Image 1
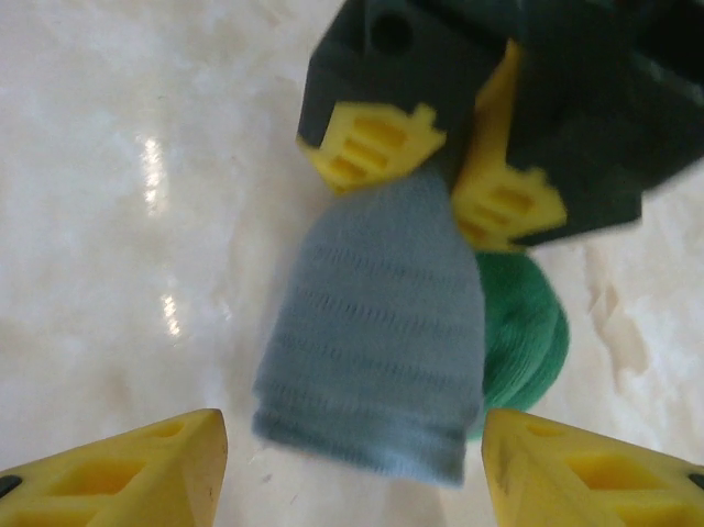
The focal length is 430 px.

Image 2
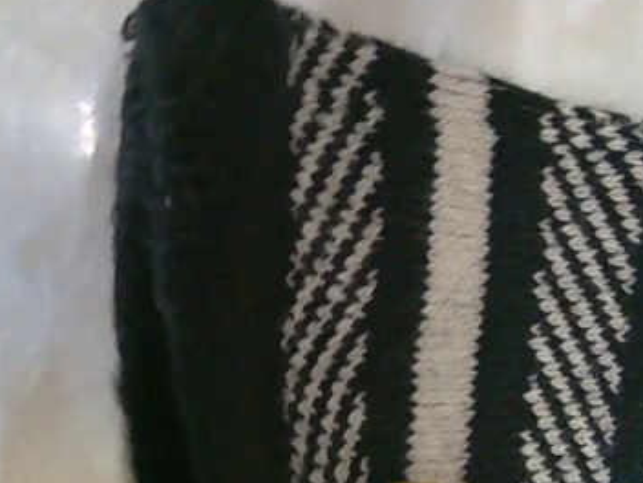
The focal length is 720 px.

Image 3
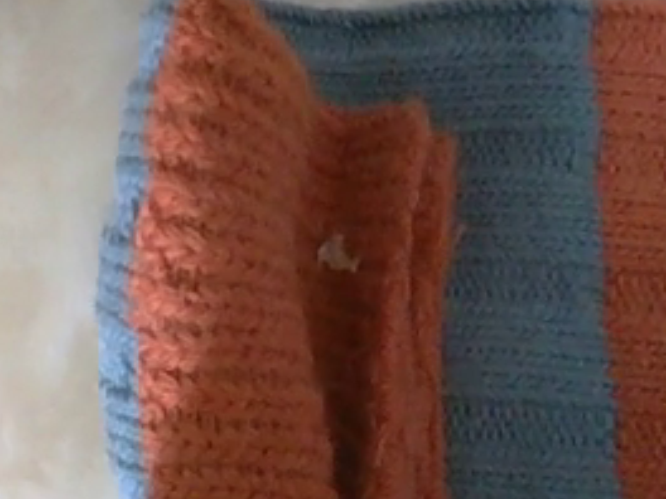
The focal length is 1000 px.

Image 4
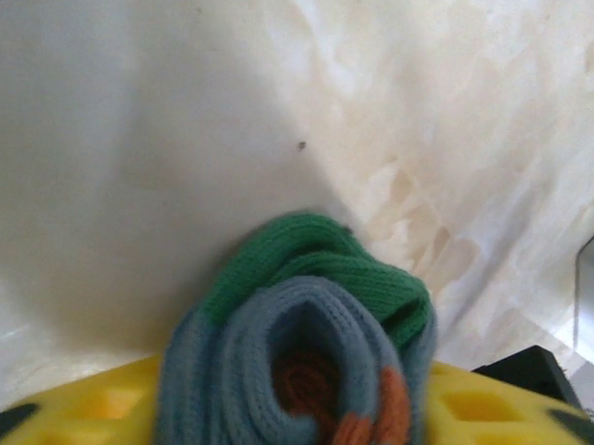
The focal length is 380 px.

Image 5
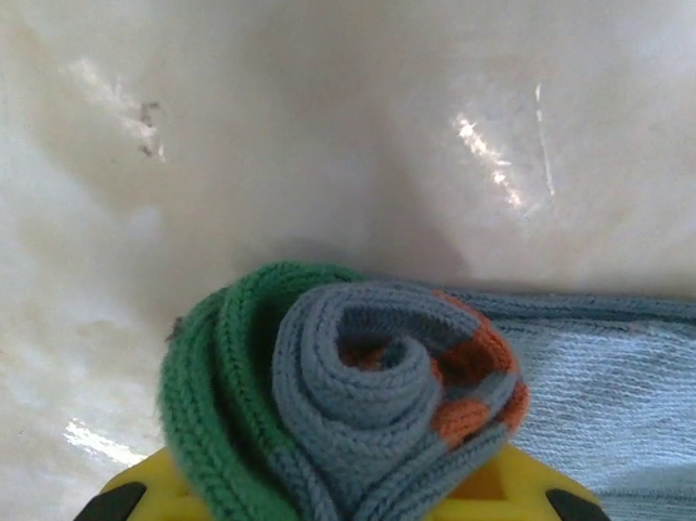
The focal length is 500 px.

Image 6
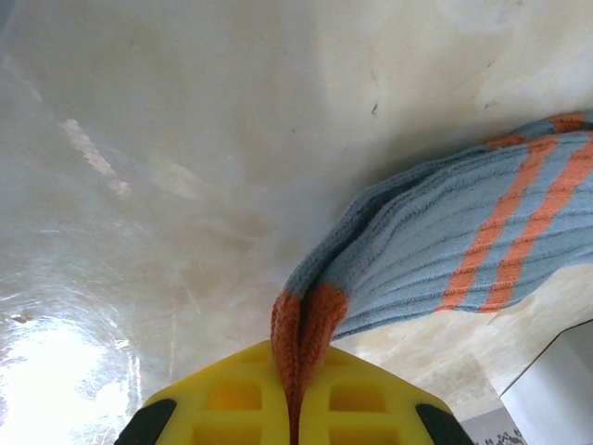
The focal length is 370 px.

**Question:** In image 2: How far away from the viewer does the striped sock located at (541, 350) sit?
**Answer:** 107mm

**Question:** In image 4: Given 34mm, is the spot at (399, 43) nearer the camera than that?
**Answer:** no

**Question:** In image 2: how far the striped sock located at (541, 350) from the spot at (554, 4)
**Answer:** 56mm

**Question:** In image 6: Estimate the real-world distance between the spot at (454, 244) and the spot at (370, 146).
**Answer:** 60mm

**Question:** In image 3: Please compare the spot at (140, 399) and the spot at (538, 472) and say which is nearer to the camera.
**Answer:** the spot at (140, 399)

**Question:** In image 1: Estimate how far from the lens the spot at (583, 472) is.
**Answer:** 72mm

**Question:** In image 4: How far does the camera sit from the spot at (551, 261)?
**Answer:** 207mm

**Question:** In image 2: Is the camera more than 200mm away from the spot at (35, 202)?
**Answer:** no

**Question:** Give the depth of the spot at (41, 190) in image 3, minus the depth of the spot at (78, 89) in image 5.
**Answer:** 51mm

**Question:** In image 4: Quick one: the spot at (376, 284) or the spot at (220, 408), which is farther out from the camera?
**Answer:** the spot at (376, 284)

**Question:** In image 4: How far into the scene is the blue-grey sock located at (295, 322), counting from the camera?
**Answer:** 72mm

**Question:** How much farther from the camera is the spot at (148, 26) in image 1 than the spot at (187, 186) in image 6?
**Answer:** 53mm

